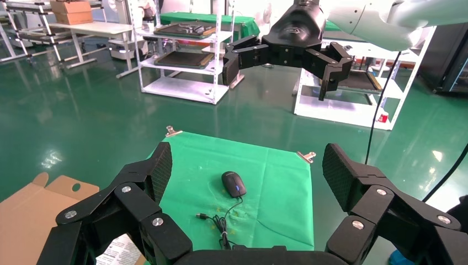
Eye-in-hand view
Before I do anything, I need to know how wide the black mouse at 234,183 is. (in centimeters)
About 6 centimeters
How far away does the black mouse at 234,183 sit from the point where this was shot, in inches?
About 28 inches
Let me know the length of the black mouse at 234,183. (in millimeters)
About 83 millimeters
